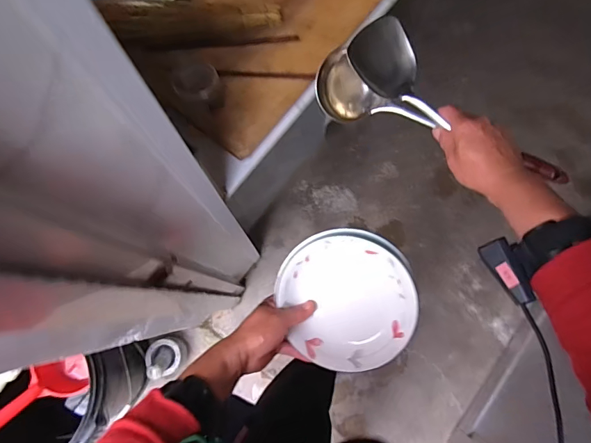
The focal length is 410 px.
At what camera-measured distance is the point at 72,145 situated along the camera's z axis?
0.284 metres

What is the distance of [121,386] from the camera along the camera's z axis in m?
1.198

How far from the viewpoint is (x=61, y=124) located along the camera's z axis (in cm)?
26.0

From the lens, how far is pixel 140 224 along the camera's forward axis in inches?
17.75

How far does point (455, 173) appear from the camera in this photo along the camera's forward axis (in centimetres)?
49.1

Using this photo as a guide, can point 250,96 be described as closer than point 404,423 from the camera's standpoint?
Yes

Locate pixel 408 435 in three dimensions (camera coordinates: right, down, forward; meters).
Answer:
(0.362, 0.679, 1.343)

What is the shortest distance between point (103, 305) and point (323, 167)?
3.334ft

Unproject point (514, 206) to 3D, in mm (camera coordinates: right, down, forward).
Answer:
(238, -16, 440)

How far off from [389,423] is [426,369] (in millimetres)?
210

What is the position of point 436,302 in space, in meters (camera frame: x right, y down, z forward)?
(0.491, 0.279, 1.430)

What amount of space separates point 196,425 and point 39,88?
0.363 metres

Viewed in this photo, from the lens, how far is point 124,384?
3.953 feet

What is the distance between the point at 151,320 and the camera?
0.842 metres

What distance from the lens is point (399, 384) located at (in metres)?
1.375

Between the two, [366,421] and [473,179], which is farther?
[366,421]

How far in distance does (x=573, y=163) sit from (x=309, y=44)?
1.360 meters

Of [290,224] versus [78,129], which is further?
[290,224]

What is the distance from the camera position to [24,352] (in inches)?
18.66

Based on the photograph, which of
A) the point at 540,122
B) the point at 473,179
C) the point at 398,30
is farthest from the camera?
the point at 540,122

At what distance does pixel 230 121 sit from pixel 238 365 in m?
0.355

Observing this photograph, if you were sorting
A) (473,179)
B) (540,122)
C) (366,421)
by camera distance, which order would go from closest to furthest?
(473,179) → (366,421) → (540,122)

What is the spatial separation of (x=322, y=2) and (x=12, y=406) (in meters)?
1.191
